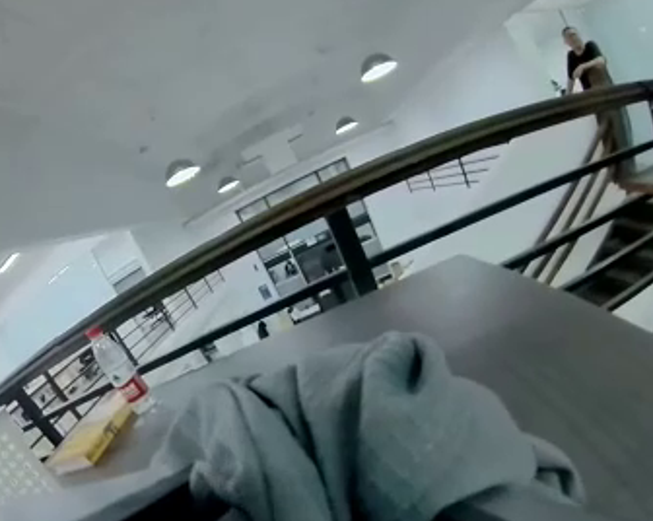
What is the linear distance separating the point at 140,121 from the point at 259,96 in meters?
2.003

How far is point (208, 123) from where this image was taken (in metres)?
4.798

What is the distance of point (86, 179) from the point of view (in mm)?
3503

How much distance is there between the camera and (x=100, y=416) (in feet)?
1.767

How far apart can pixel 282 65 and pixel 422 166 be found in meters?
4.646

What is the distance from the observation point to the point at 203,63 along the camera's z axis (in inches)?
137.78

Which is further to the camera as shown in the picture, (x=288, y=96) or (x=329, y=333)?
(x=288, y=96)

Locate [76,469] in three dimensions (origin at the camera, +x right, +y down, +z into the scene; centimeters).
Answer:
(-52.5, 41.8, 38.3)

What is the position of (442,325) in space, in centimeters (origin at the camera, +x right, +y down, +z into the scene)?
(17.8, 9.4, 43.1)

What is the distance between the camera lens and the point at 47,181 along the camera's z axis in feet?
9.073

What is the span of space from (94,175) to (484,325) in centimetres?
513.9

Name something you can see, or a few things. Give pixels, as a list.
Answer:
- grey garment (348, 422)

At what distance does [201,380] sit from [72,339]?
0.536 meters

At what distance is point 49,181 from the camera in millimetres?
2799

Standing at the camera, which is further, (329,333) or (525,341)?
(329,333)

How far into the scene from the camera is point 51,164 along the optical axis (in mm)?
2850

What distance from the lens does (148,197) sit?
535.4 centimetres
